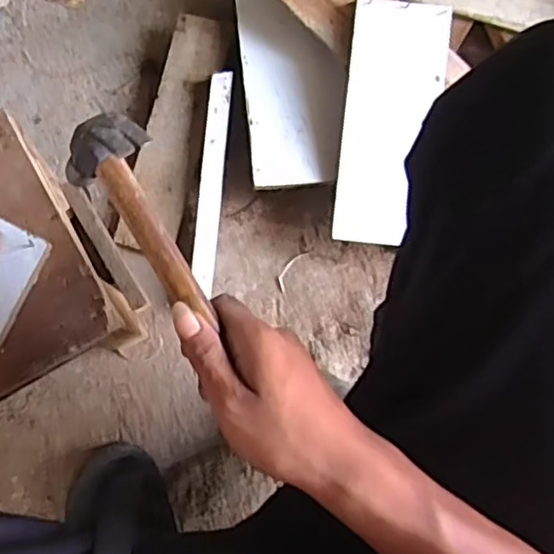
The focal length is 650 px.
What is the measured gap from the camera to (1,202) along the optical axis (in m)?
0.535

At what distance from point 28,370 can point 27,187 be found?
154 millimetres

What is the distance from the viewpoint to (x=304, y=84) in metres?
0.724

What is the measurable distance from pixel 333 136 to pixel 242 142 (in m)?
0.104

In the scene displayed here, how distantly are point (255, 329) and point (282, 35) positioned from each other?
45.6 centimetres

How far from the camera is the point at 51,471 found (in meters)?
0.722

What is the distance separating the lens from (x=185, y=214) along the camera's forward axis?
2.462ft

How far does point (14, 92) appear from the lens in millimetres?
765

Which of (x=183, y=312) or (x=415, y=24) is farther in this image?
(x=415, y=24)

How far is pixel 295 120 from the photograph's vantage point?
729mm

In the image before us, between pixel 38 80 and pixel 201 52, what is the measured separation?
212mm

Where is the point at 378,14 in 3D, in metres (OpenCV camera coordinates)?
(0.109, -0.281, 0.692)

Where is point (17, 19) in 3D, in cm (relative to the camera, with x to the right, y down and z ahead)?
(-33.4, -33.2, 77.8)

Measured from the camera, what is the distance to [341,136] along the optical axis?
0.721m

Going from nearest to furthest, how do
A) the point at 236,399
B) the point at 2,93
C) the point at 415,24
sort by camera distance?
the point at 236,399 → the point at 415,24 → the point at 2,93

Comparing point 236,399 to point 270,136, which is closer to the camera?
point 236,399

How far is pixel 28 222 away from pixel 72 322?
0.095 m

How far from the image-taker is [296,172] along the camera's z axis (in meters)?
0.724

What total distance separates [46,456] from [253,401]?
43.7 cm

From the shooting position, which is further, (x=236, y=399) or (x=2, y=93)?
(x=2, y=93)

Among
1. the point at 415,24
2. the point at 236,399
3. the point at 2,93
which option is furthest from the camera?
the point at 2,93

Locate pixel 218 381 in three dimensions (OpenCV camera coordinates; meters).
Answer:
(-0.034, 0.058, 0.383)

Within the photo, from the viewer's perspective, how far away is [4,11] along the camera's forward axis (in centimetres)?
77.7
